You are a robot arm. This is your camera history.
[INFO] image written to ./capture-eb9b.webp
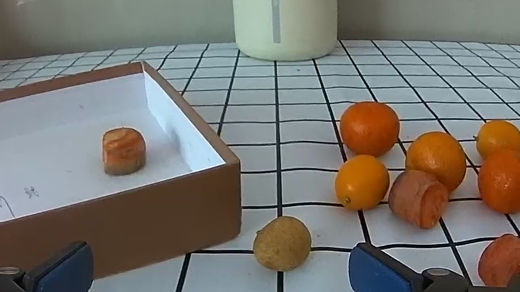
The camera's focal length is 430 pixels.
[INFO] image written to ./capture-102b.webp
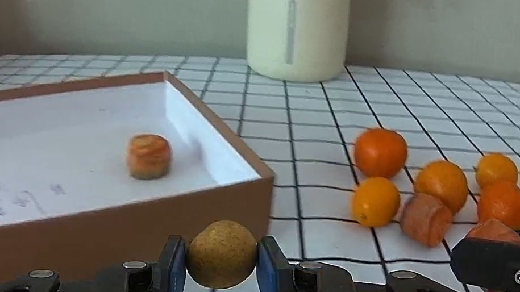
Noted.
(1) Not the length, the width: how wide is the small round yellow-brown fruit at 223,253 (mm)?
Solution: 25
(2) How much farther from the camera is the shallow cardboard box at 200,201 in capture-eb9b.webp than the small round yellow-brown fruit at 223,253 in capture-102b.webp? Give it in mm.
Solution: 65
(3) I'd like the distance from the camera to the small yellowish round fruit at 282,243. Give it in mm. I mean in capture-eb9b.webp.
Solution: 186
